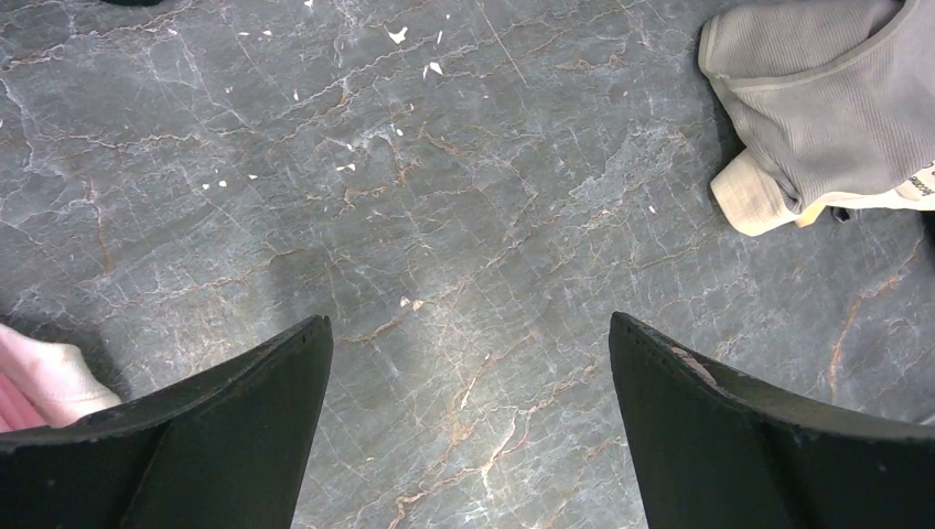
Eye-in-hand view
left or right of the gripper, the grey-beige garment at x=819, y=65? Tell me briefly.
Right, that's it.
Could you estimate how far the grey-beige garment at x=819, y=65 is from the camera? No need to be exact. Tell me briefly.
30 cm.
